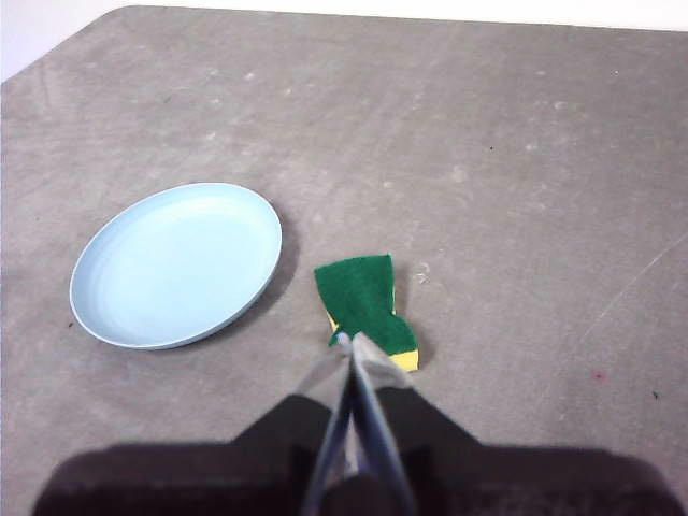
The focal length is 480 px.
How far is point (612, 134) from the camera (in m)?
0.521
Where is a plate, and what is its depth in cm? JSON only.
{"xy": [177, 263], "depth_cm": 47.9}
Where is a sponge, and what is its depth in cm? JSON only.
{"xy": [364, 302], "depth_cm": 38.5}
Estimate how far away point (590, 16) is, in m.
0.665
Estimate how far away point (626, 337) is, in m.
0.372
